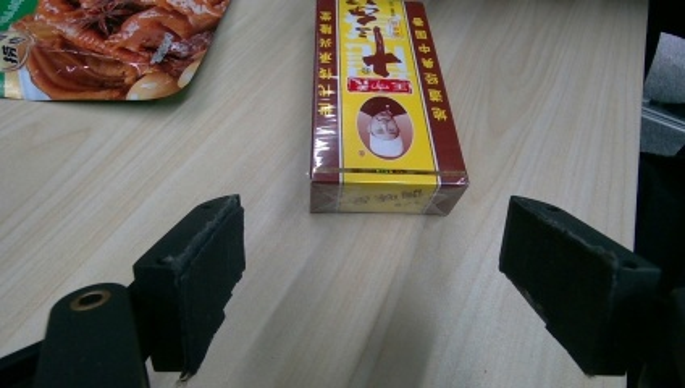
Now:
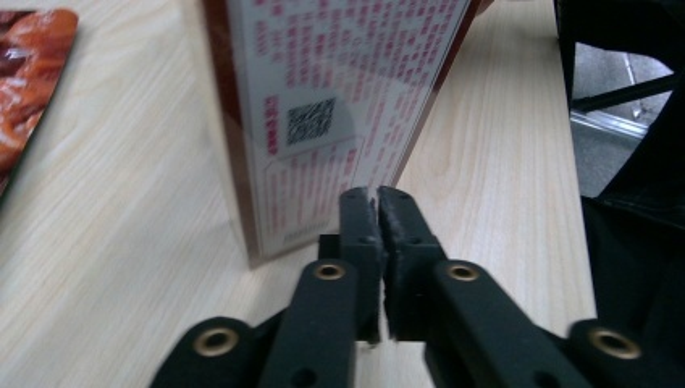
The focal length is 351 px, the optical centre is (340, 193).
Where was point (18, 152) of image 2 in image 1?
[218, 19]
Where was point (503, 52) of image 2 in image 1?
out of view
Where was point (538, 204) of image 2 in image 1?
[601, 105]
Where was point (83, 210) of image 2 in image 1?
[254, 61]
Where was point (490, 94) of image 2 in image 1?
[570, 24]
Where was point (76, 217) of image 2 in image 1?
[250, 64]
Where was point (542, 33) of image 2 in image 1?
out of view
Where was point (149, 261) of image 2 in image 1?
[297, 94]
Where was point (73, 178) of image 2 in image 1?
[247, 42]
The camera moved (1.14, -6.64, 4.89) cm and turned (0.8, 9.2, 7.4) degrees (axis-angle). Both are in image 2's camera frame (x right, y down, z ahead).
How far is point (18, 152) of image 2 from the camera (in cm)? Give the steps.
Same point in image 1: (218, 19)
Lens distortion: small
Without the rotation = (218, 19) rotated by (-0.8, -9.2, -7.4) degrees = (128, 34)
Shift in y = 34 - 152 = -118 px
Pixels from centre = 34 - 193 = -159 px
Depth = (focal length * move down - pixels from centre * move ahead) / shift = (351 * (-6.64) - (-159) * 4.89) / (-118) = (-2330.64 - (-777.51)) / (-118) = -1553.13 / (-118) = 13.2 cm
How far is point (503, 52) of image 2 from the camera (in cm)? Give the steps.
Same point in image 1: out of view, so can't triangulate
Estimated depth ~ 22.4 cm
